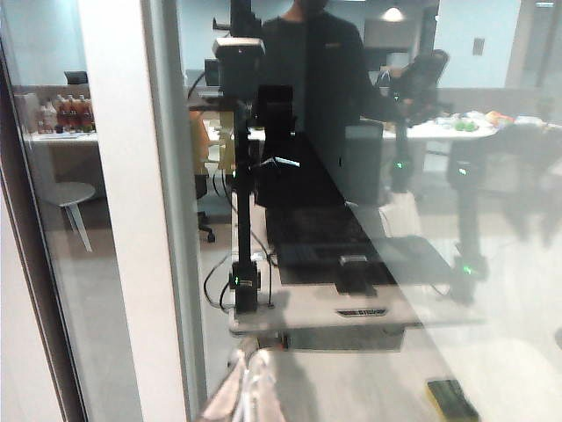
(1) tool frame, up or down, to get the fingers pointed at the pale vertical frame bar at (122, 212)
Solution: down
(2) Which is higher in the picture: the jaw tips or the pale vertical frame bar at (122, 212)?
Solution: the pale vertical frame bar at (122, 212)
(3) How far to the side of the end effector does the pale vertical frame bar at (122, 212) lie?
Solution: 10.7 centimetres to the left
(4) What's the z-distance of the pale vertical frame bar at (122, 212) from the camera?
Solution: 27.7 centimetres
